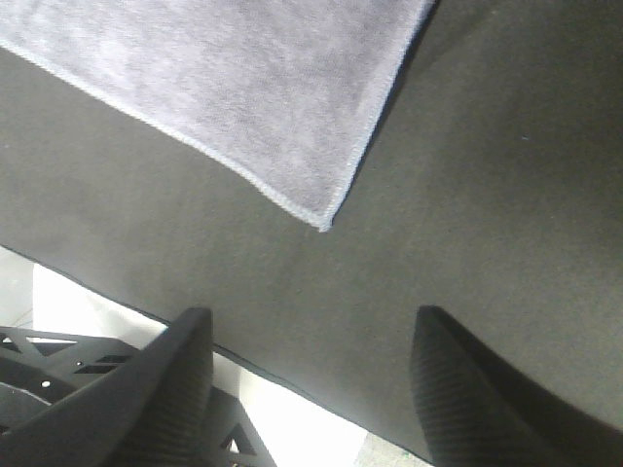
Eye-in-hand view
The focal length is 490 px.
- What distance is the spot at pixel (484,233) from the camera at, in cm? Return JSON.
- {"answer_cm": 24.4}
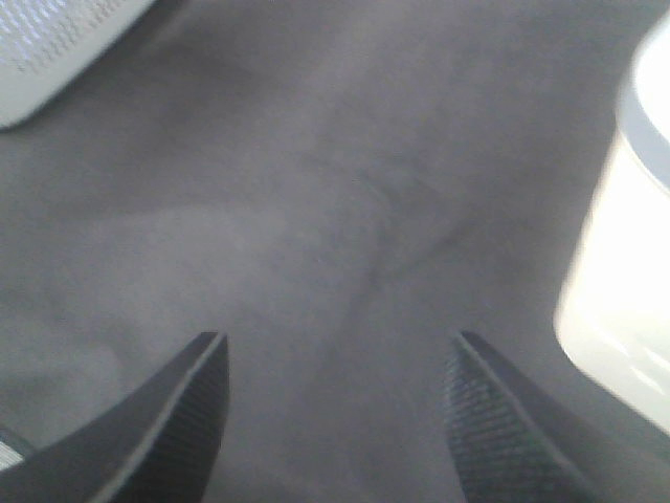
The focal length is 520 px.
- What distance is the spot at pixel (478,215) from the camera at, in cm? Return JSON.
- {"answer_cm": 41.6}
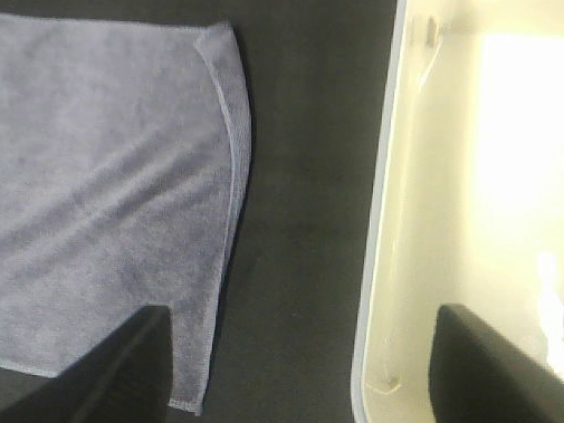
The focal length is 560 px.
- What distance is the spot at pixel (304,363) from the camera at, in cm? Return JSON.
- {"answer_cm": 46.5}
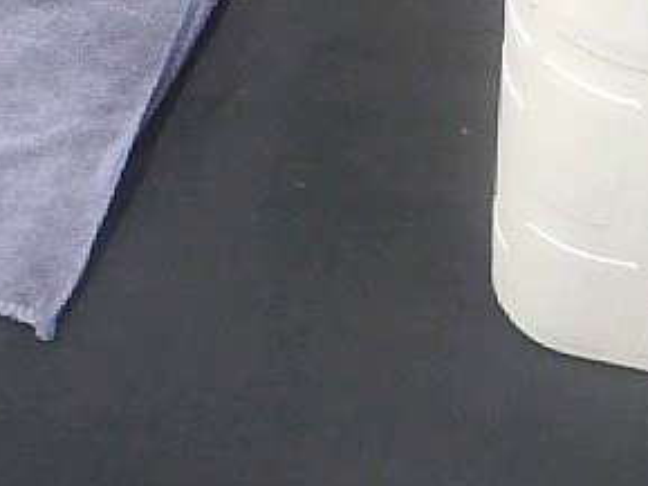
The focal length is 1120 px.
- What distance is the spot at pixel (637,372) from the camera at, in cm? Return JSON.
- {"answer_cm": 37.6}
